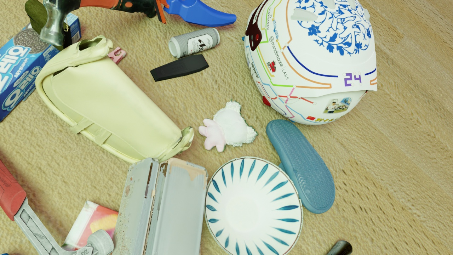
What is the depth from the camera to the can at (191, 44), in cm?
69.2
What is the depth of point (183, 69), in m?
0.669
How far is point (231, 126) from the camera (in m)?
0.613
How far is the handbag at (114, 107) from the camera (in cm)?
51.1
